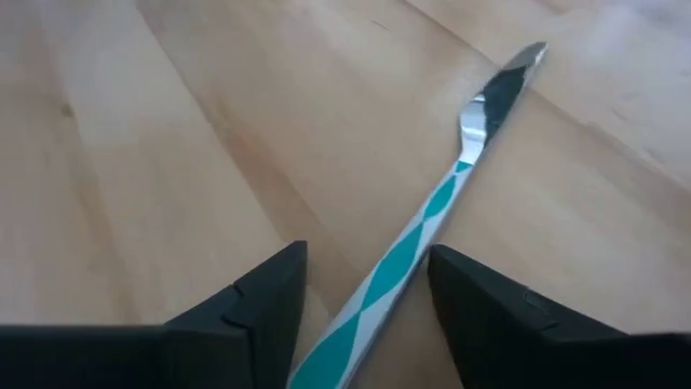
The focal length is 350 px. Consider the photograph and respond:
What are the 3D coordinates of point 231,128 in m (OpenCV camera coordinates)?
(-0.042, -0.026, 0.133)

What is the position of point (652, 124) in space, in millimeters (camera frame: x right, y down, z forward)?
(134, -31, 149)

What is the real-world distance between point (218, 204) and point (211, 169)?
15mm

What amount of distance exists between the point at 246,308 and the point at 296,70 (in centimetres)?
11.7

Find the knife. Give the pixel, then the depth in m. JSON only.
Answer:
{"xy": [433, 216], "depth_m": 0.113}

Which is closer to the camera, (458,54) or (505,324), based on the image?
(505,324)

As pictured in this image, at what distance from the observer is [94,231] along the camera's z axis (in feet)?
0.351

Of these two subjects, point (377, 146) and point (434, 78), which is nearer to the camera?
point (377, 146)

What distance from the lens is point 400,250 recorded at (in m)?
0.104

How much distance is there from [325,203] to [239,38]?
3.95 inches

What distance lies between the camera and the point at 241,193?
117 millimetres

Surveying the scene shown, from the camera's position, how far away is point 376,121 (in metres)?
0.138

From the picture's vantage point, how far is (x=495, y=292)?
7.1cm

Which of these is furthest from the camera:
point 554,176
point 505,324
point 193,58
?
point 193,58

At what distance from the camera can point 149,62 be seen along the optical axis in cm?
15.1

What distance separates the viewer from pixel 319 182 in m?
0.121

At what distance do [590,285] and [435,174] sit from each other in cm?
5.9

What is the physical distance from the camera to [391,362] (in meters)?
0.091
